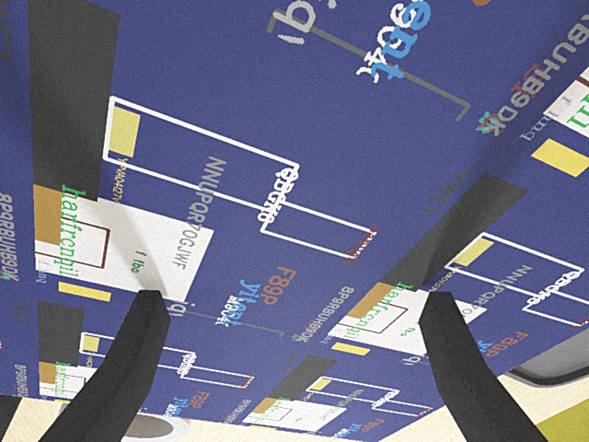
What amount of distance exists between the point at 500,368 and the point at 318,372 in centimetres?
7.5

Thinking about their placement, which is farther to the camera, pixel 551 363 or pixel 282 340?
pixel 551 363

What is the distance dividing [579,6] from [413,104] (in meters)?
0.029

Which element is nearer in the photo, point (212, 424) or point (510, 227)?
point (510, 227)

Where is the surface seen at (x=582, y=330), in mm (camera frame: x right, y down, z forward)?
(103, 39, 133)

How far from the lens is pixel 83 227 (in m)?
0.093

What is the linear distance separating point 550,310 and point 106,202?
139 millimetres

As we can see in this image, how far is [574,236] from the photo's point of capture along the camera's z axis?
9.9 centimetres

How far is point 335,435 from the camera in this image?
206 mm

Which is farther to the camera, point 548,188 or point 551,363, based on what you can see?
point 551,363

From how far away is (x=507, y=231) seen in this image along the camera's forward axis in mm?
97

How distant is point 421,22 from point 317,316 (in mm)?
90

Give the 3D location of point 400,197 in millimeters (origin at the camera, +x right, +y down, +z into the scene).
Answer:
(25, -6, 89)

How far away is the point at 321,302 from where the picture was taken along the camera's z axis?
0.386ft

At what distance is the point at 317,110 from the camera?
73mm

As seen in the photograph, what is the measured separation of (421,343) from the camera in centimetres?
13.7

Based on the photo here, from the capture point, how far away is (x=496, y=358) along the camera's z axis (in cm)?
14.7

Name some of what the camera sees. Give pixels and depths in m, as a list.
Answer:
- box (290, 196): 0.088 m
